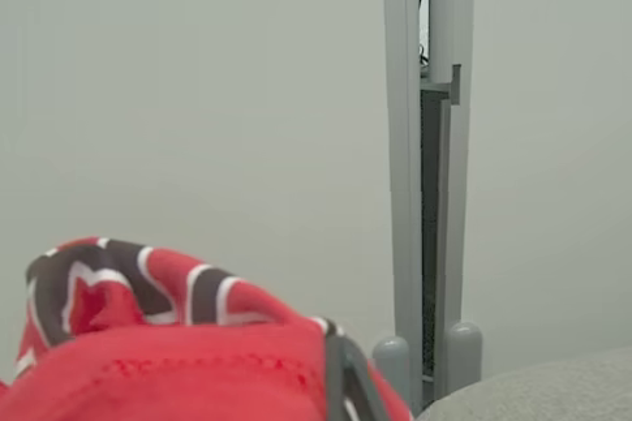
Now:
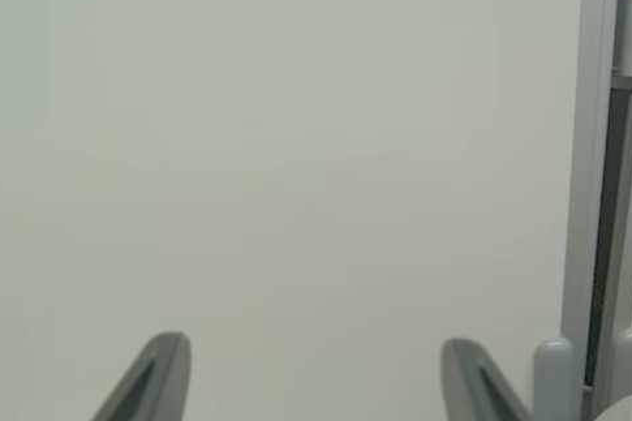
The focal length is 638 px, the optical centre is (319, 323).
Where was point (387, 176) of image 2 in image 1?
[207, 187]
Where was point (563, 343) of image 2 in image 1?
[398, 341]
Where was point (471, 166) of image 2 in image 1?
[291, 173]
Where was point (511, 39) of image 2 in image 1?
[319, 46]
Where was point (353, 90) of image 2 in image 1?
[162, 100]
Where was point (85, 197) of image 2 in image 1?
out of view
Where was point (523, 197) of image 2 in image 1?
[346, 202]
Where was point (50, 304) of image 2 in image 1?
out of view
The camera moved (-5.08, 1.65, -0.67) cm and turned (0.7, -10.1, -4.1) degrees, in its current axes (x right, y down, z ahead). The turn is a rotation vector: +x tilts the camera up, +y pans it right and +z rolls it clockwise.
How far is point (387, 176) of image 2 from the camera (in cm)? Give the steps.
Match in image 1: (207, 187)
Lens distortion: small
Without the rotation = (207, 187) rotated by (-0.7, 10.1, 4.1) degrees = (330, 193)
Disparity in x = 330 − 387 = -57 px
Pixels from centre = 330 − 319 = 11 px
Depth = (focal length × move right − pixels from centre × move ahead) / disparity = (638 × (-5.08) − 11 × (-0.67)) / (-57) = (-3241.04 − (-7.37)) / (-57) = -3233.67 / (-57) = 56.7 cm
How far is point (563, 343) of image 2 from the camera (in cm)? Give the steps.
Match in image 1: (398, 341)
Lens distortion: small
Without the rotation = (398, 341) rotated by (-0.7, 10.1, 4.1) degrees = (514, 360)
Disparity in x = 514 − 563 = -49 px
Pixels from centre = 514 − 319 = 195 px
Depth = (focal length × move right − pixels from centre × move ahead) / disparity = (638 × (-5.08) − 195 × (-0.67)) / (-49) = (-3241.04 − (-130.65)) / (-49) = -3110.39 / (-49) = 63.5 cm
